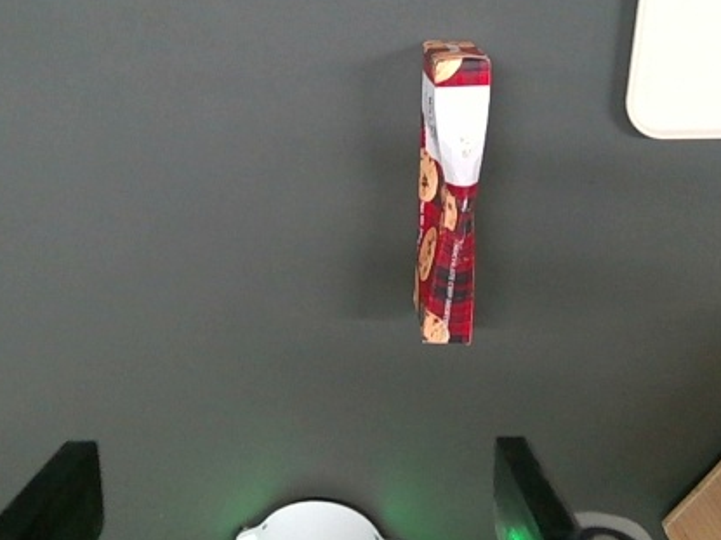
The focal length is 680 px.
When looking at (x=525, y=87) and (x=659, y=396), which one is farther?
(x=659, y=396)

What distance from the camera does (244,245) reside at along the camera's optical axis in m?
0.632

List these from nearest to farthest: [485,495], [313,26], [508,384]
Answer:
[313,26] → [508,384] → [485,495]

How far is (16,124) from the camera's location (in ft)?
1.909

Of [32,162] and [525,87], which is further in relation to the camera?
[32,162]

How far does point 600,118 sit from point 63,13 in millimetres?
461

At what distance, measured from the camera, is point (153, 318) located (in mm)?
670

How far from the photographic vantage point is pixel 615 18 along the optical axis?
537 mm

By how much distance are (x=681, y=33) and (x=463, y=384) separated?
378 millimetres

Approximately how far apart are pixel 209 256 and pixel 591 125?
0.364 metres

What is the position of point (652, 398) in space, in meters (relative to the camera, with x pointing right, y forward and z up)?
(0.295, 0.699, -0.129)

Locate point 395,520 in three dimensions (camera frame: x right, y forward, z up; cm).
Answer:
(3.8, 77.6, -27.9)

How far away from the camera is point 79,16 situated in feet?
1.774

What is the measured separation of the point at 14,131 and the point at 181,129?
152 mm

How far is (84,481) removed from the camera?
140 millimetres

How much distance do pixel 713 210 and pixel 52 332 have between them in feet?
2.109

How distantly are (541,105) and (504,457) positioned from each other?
1.572ft

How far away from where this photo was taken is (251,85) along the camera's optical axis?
1.856 ft

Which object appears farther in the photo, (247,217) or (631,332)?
(631,332)

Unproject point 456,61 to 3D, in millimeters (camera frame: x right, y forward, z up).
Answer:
(67, 469, 148)

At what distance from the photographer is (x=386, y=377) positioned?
69.3cm

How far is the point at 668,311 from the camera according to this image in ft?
2.145

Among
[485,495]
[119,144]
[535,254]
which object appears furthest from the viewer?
[485,495]
